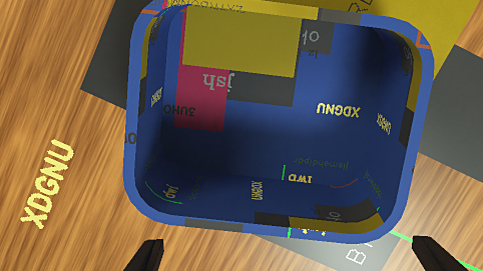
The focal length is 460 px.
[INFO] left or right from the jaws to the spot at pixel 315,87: right
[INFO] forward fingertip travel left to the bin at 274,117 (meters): 0.12
